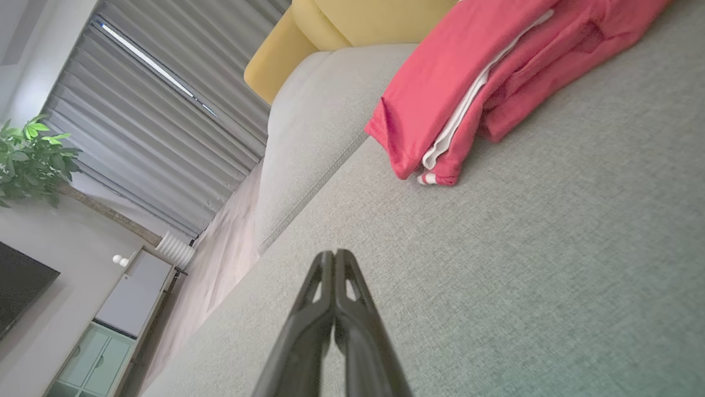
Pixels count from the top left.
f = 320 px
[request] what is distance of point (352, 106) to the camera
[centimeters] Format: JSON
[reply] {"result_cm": 65.7}
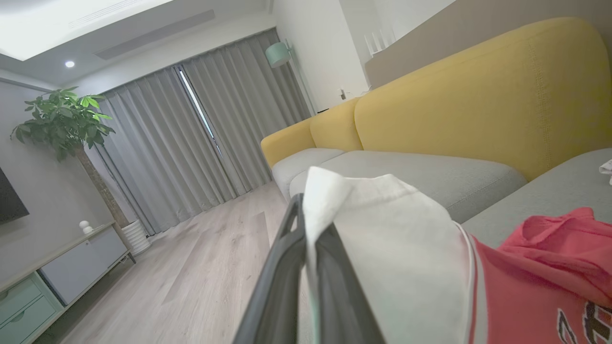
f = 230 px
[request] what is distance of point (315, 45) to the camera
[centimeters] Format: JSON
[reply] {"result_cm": 233.7}
